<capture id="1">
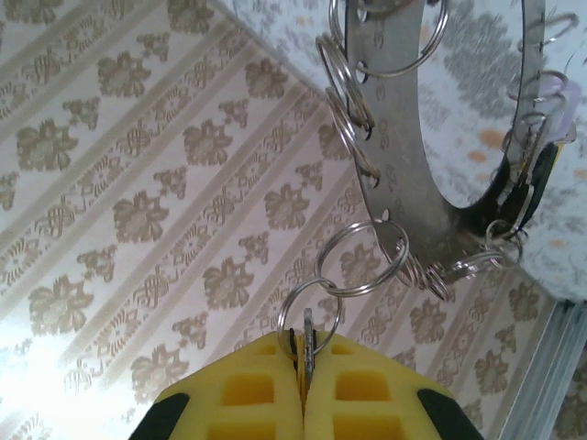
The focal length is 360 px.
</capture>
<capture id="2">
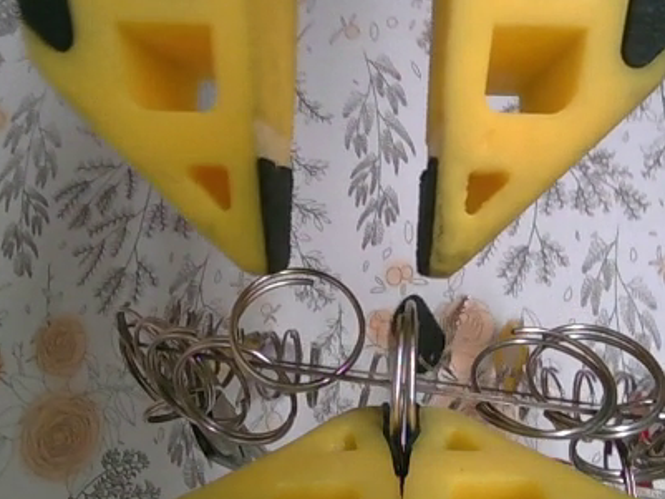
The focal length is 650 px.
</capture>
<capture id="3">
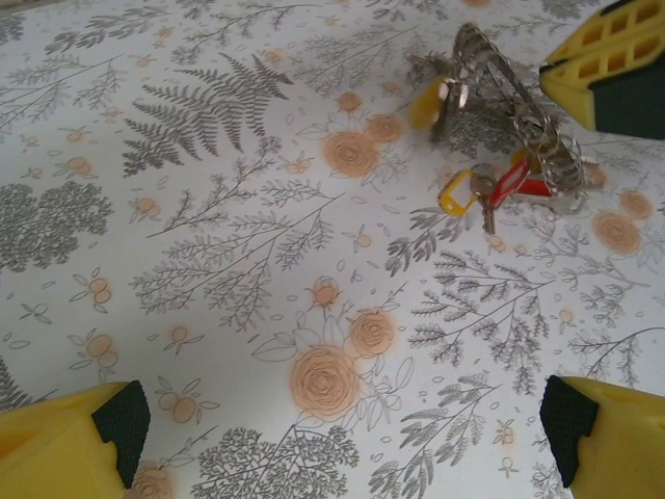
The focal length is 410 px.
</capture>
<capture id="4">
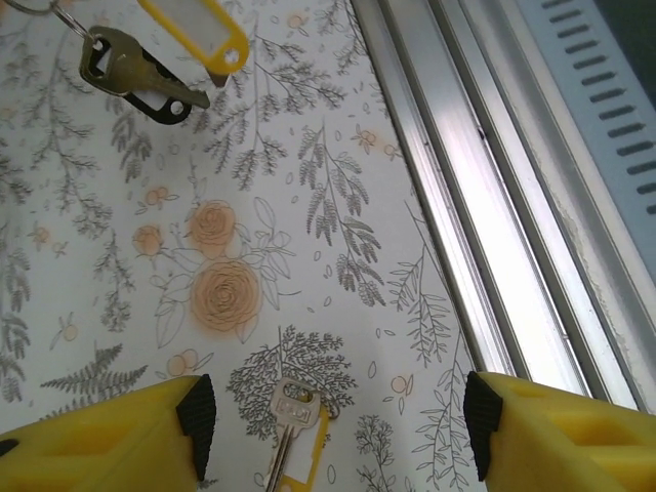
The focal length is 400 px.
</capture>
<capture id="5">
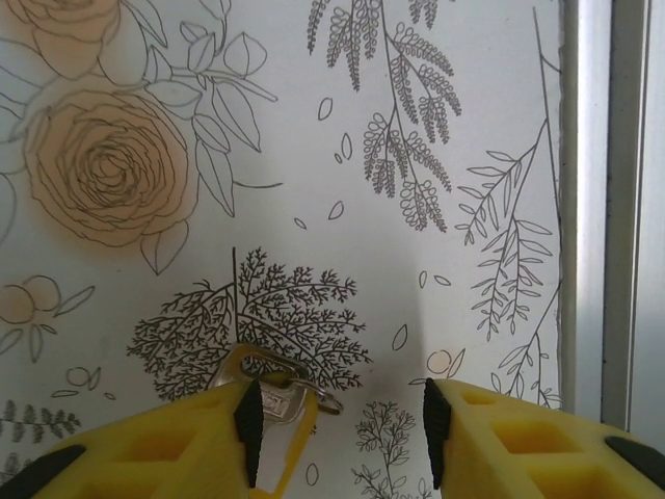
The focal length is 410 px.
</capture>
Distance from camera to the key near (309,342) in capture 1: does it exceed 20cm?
Nope.
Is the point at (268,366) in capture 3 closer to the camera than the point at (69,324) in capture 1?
Yep.
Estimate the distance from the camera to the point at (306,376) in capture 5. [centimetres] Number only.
11.4
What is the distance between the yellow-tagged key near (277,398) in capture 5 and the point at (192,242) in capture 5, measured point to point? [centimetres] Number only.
4.9
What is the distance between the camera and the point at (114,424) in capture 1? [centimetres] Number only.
41.7
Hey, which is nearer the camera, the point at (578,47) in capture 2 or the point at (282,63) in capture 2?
point at (578,47) in capture 2
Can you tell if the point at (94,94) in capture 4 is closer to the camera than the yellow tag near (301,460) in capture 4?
Nope.
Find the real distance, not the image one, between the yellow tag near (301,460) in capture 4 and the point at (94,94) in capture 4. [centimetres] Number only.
25.5
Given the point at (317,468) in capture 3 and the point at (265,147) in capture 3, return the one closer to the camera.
point at (317,468) in capture 3
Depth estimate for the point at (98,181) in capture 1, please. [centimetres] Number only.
45.0
